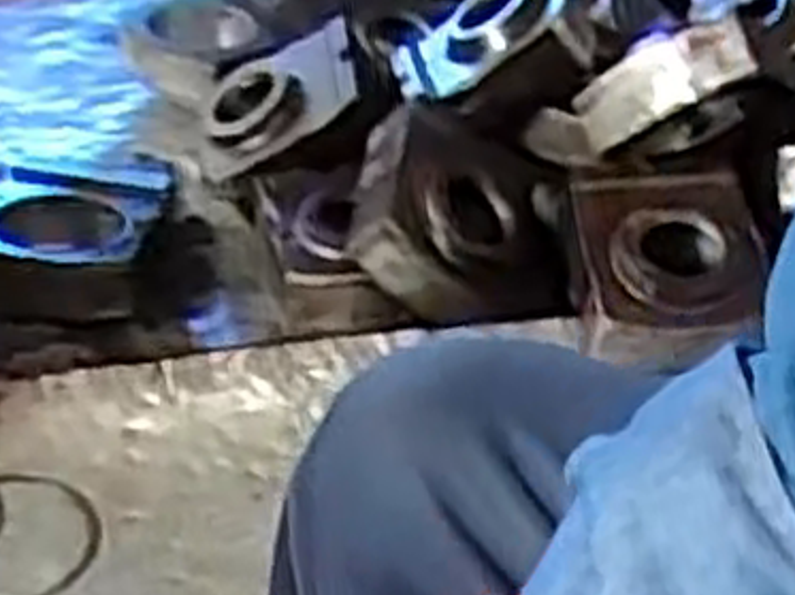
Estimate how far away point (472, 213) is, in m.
1.32
